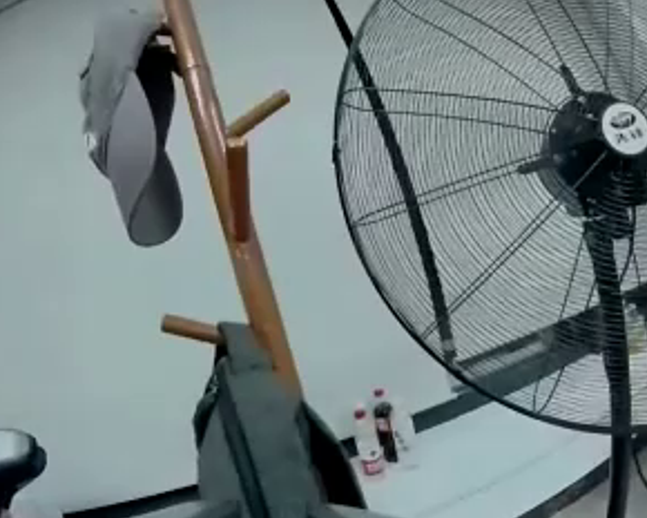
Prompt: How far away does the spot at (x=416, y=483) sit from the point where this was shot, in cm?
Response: 84.5 centimeters or so.

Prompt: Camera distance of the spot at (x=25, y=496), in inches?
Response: The depth is 27.3 inches.

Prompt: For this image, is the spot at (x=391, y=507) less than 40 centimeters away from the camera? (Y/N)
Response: N

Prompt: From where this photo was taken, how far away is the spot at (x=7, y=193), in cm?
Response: It's roughly 86.2 centimeters from the lens.

